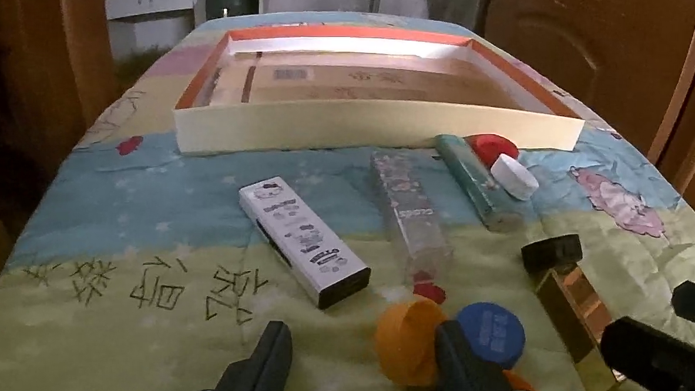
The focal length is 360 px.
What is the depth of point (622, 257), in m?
0.18
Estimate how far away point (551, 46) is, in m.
0.76
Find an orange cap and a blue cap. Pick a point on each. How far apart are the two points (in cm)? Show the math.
Orange cap: pixel (406, 327), depth ≈ 11.2 cm
Blue cap: pixel (494, 333), depth ≈ 12.2 cm
Offset in the image plane ≈ 3.4 cm
Depth offset = 12.2 - 11.2 = 1.0 cm
Distance = sqrt(offset in the image plane^2 + depth offset^2) = sqrt(3.4^2 + 1.0^2) = 3.5 cm
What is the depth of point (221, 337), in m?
0.12
